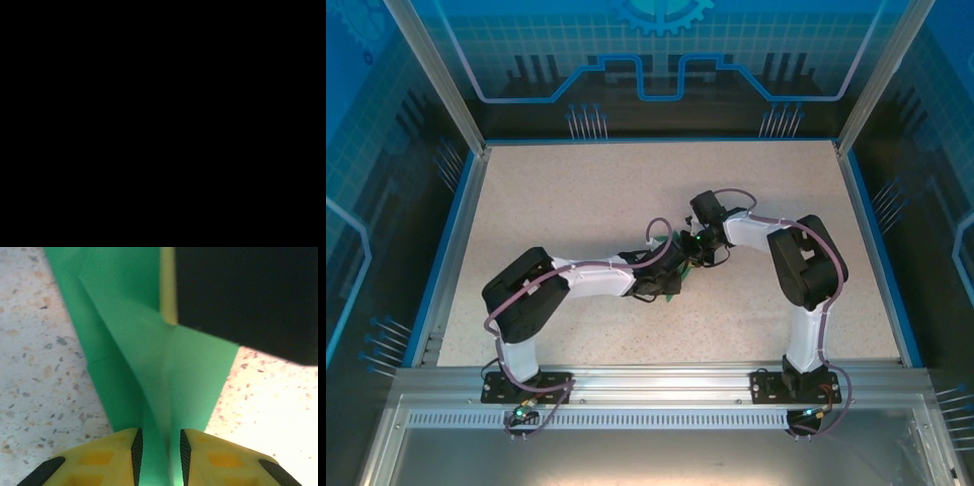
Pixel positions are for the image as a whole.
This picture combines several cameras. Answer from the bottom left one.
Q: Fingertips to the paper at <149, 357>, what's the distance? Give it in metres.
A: 0.039 m
